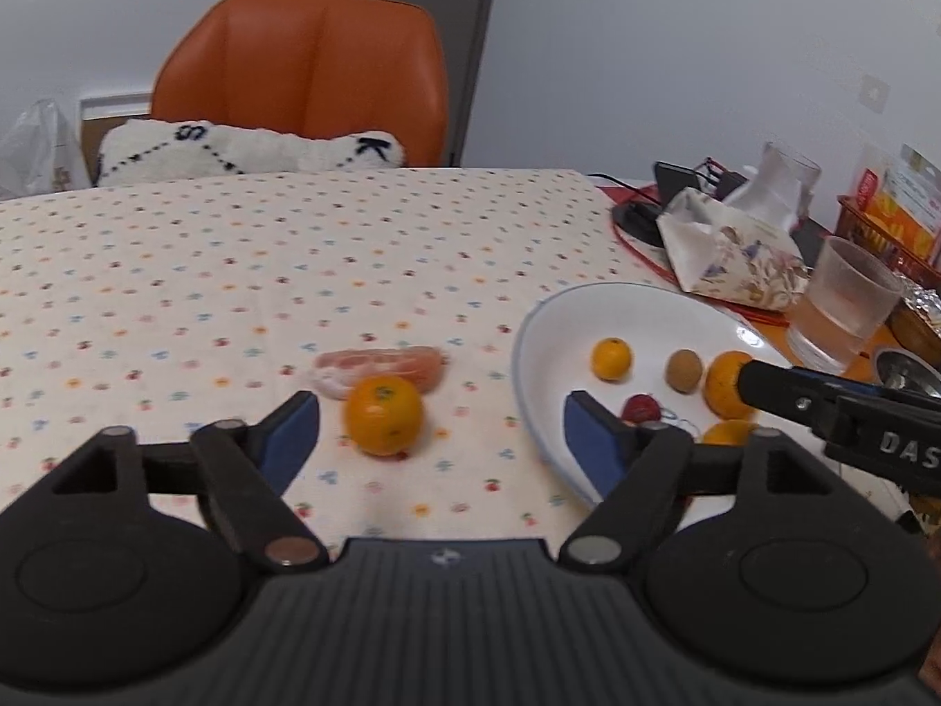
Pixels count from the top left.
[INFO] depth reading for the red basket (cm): 57
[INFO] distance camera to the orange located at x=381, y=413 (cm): 22
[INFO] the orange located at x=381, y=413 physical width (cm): 4
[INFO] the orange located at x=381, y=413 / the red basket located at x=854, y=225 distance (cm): 73
